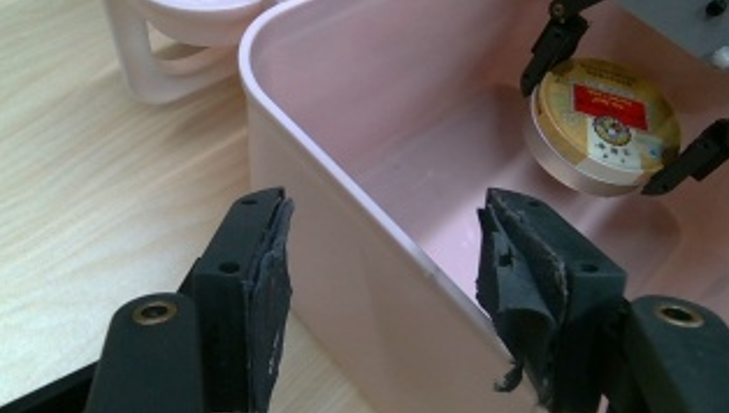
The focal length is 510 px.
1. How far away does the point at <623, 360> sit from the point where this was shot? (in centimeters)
I'd estimate 7.1 cm.
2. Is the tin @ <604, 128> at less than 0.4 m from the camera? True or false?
true
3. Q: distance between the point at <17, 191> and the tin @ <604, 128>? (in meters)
Somewhere around 0.279 m.
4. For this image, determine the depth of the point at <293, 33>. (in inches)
I'd estimate 6.4 in.
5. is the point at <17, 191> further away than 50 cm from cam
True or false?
false
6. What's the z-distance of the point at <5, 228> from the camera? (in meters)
Its depth is about 0.223 m.
